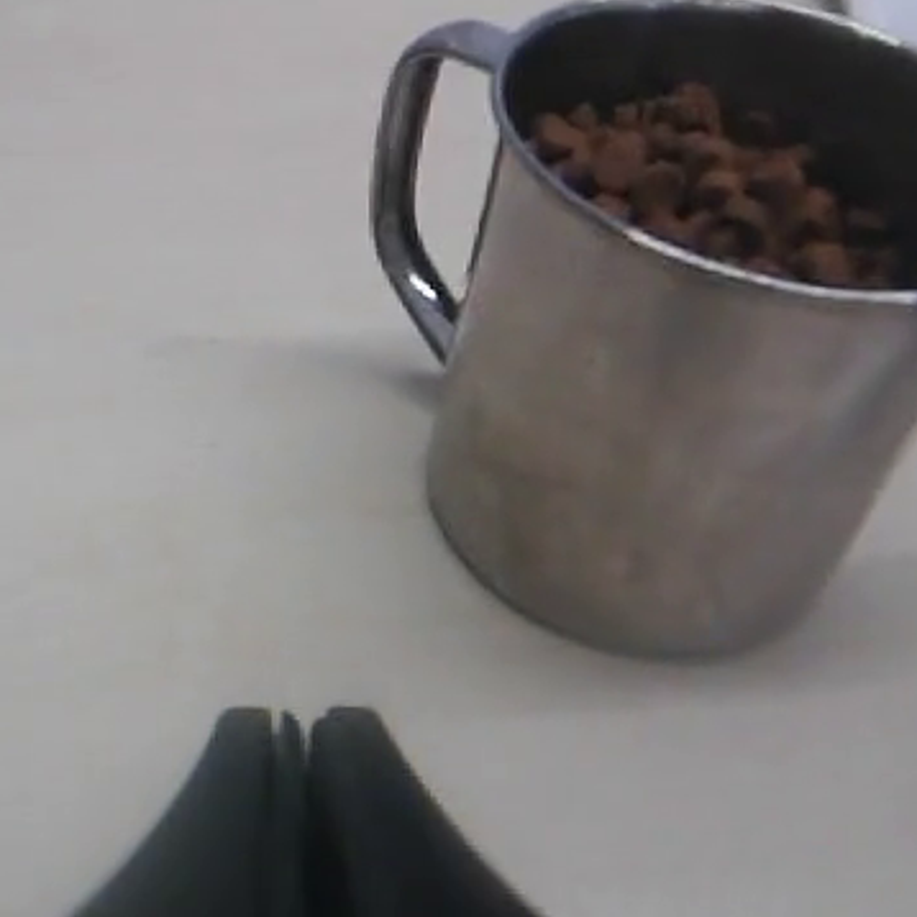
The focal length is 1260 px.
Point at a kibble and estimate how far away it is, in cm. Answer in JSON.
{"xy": [682, 165], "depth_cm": 19.6}
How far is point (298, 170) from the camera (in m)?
0.312
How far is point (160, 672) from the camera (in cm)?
20.5
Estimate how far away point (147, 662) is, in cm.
20.7
